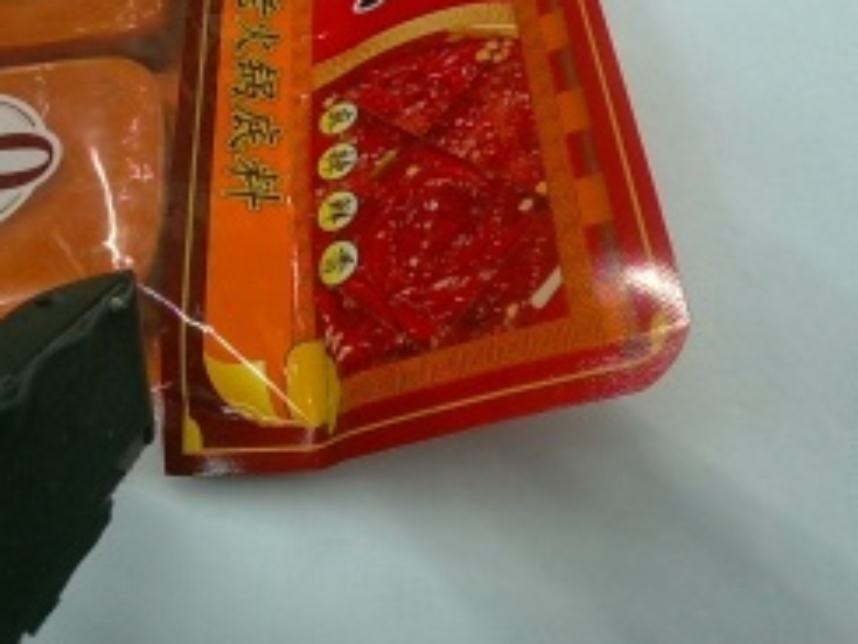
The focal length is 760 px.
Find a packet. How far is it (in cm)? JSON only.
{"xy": [421, 288], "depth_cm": 12.6}
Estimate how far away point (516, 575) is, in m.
0.129
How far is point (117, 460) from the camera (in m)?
0.082
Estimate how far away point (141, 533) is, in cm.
13.4
